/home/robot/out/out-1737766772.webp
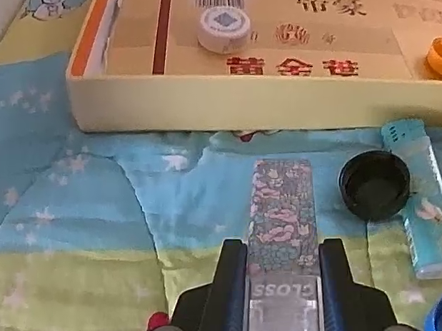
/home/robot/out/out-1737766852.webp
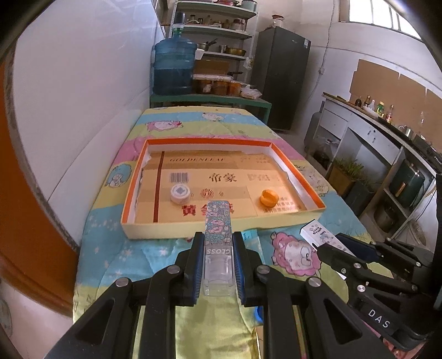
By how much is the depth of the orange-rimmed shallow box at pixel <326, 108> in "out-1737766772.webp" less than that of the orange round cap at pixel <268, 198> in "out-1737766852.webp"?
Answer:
0.071 meters.
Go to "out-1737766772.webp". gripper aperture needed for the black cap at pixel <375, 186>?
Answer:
0.030 meters.
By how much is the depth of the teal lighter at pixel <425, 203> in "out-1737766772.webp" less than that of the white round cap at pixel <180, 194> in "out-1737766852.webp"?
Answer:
0.063 meters.
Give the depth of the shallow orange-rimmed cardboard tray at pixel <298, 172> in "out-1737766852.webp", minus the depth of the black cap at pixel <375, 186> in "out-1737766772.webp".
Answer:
0.123 meters.
